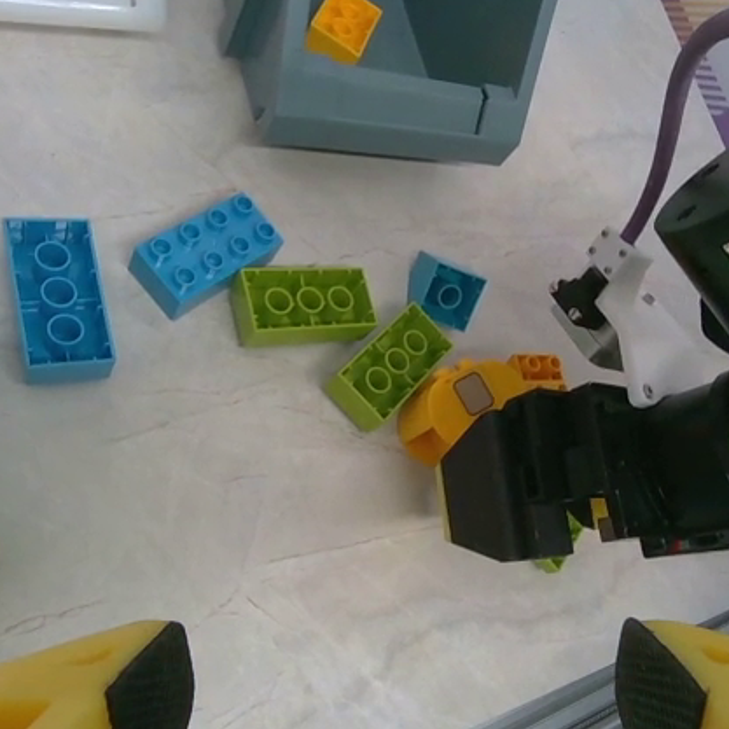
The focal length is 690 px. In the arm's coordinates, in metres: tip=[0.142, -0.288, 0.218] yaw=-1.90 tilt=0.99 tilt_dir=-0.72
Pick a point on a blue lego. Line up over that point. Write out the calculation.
Blue lego: at (446, 291)
Spot straight below the gripper: (124, 693)
Error right in the image ~ 0.132 m
Error up in the image ~ 0.202 m
Image right, in the arm's axes = (cos(yaw), sin(yaw)) = (cos(-1.90), sin(-1.90)) = (-0.323, -0.946)
Image up, in the arm's axes = (-sin(yaw), cos(yaw)) = (0.946, -0.323)
Move = error right * image right + error up * image up = 0.132 * (-0.323, -0.946) + 0.202 * (0.946, -0.323) = (0.148, -0.190) m
Goal = tip + move = (0.142, -0.288) + (0.148, -0.190) = (0.290, -0.478) m
Distance to move = sqrt(0.148**2 + (-0.190)**2) = 0.241 m
Lined up to begin with (within 0.02 m)? 0.241 >= 0.02, so no
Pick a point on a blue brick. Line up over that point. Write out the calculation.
Blue brick: at (193, 261)
Spot straight below the gripper: (124, 693)
Error right in the image ~ -0.002 m
Error up in the image ~ 0.175 m
Image right, in the arm's axes = (cos(yaw), sin(yaw)) = (cos(-1.90), sin(-1.90)) = (-0.323, -0.946)
Image up, in the arm's axes = (-sin(yaw), cos(yaw)) = (0.946, -0.323)
Move = error right * image right + error up * image up = -0.002 * (-0.323, -0.946) + 0.175 * (0.946, -0.323) = (0.166, -0.055) m
Goal = tip + move = (0.142, -0.288) + (0.166, -0.055) = (0.308, -0.343) m
Distance to move = sqrt(0.166**2 + (-0.055)**2) = 0.175 m
Lined up to begin with (within 0.02 m)? 0.175 >= 0.02, so no
